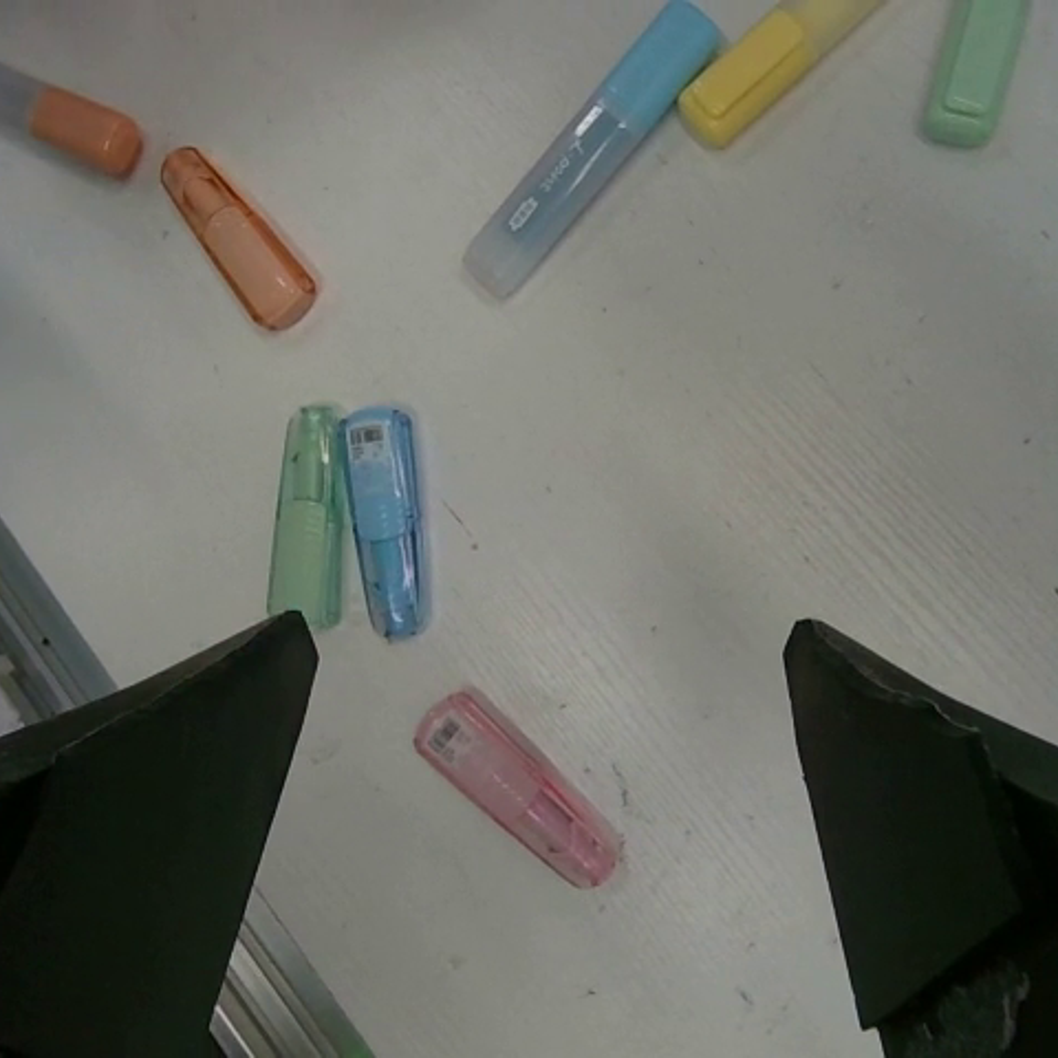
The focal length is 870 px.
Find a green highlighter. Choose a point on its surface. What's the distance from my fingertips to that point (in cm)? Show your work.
Where the fingertips would meet: pixel (548, 638), depth ≈ 14.9 cm
Green highlighter: pixel (984, 31), depth ≈ 27.6 cm
Forward = object depth - fingertip depth = 27.6 - 14.9 = 12.7 cm
Right of the fingertips ≈ 13.5 cm
Down from the fingertips ≈ -18.1 cm
Total distance = √(forward² + right² + down²) = √(12.7² + 13.5² + (-18.1)²) = 25.9 cm
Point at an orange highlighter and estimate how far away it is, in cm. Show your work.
Pixel: (258, 265)
Edges: (210, 255), (258, 217)
Size in pixels = √((258 - 210)² + (255 - 217)²) = 61 px
Physical size ≈ 2.4 cm
Distance from the camera = focal length × physical size / size in pixels = 870 × 2.4 / 61 = 34.2 cm
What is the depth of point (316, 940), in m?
0.331
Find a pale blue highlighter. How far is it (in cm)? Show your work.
Pixel: (679, 42)
Edges: (567, 128), (616, 169)
Size in pixels = √((616 - 567)² + (169 - 128)²) = 64 px
Physical size ≈ 2.2 cm
Distance from the camera = focal length × physical size / size in pixels = 870 × 2.2 / 64 = 29.9 cm
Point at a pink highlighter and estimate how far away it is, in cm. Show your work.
Pixel: (483, 754)
Edges: (432, 708), (611, 872)
Size in pixels = √((611 - 432)² + (872 - 708)²) = 243 px
Physical size ≈ 8.5 cm
Distance from the camera = focal length × physical size / size in pixels = 870 × 8.5 / 243 = 30.4 cm
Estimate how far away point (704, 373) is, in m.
0.306
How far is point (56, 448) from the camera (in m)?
0.358
